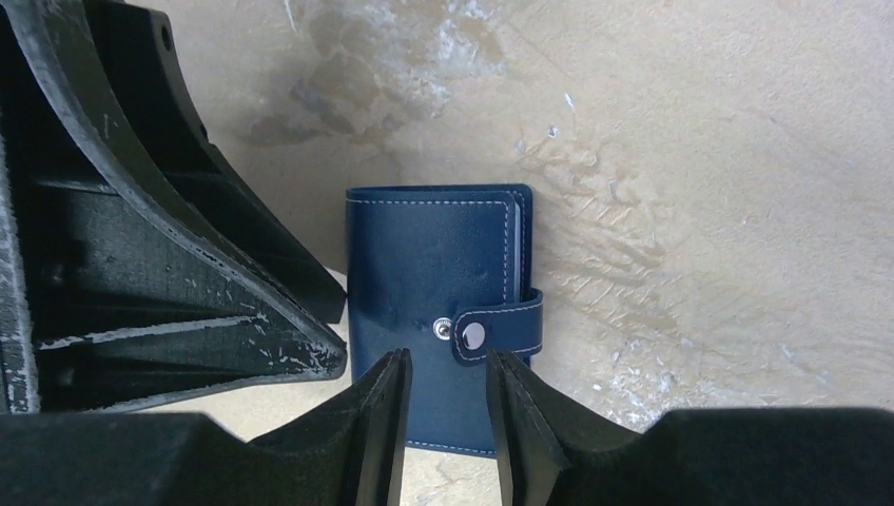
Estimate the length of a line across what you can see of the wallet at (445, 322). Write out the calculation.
Physical span ≈ 10.5 cm
Edges: (443, 185), (447, 451)
Apparent span = √((447 − 443)² + (451 − 185)²) = 266 px
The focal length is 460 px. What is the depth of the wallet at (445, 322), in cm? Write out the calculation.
Depth = focal length × physical span / apparent span = 460 × 10.5 / 266 = 18.2 cm
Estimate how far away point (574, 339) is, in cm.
19.7
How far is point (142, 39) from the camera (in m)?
0.14
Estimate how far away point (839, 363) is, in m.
0.18
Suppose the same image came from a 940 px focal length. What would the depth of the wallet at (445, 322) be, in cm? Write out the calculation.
Depth = focal length × physical span / apparent span = 940 × 10.5 / 266 = 37.1 cm
